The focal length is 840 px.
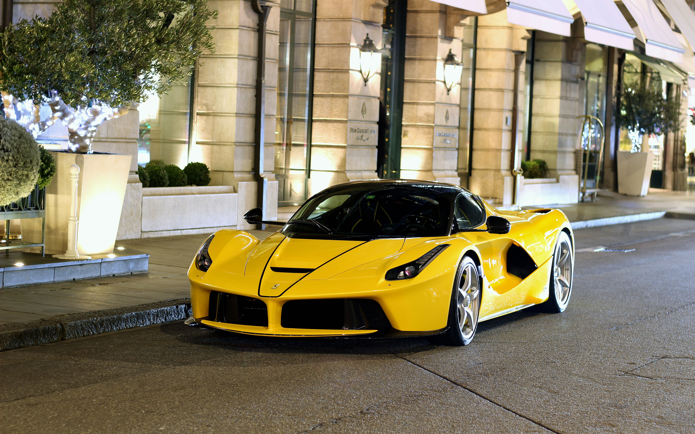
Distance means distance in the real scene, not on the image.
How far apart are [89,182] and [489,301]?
4603mm

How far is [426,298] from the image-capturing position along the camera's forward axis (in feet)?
19.8

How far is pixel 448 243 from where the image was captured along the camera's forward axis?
6.50m

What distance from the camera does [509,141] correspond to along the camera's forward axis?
2230cm

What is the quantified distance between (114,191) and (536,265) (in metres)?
4.71

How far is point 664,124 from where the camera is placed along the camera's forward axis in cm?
2988

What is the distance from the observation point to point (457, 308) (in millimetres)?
6359

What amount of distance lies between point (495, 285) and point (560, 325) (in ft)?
2.98

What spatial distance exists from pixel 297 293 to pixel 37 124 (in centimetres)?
608

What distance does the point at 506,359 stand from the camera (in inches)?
244

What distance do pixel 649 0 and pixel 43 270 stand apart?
22.8 meters

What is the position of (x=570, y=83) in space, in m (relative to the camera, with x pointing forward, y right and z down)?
(25.50, 6.80, -4.06)

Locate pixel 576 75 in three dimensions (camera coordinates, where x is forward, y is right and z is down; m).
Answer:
(25.83, 7.08, -4.38)

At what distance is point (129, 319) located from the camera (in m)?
7.02

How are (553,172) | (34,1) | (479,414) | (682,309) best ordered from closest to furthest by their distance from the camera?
(479,414) → (682,309) → (34,1) → (553,172)

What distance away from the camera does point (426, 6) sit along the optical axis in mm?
19375

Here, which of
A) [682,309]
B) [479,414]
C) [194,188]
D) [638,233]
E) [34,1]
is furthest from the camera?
[638,233]

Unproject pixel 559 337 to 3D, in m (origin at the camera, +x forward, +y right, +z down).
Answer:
(7.06, 1.79, 1.02)

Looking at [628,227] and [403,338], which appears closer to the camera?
[403,338]

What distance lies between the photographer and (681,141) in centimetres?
3516

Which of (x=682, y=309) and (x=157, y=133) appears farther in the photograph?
(x=157, y=133)

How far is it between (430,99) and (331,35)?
11.3ft
